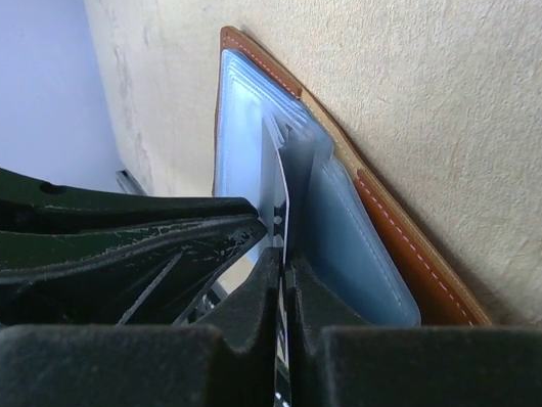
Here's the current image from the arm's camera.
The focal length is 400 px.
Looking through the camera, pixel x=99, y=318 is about 0.147 m away.
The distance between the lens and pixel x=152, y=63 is 0.323 m.
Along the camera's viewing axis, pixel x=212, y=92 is 0.225 m out.
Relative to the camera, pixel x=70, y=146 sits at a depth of 0.656 m.
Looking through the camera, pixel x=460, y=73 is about 0.087 m away.
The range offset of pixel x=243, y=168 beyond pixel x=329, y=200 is 0.055 m.
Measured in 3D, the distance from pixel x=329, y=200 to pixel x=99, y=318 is 0.093 m.
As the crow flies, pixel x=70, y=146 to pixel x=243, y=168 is 0.566 m.
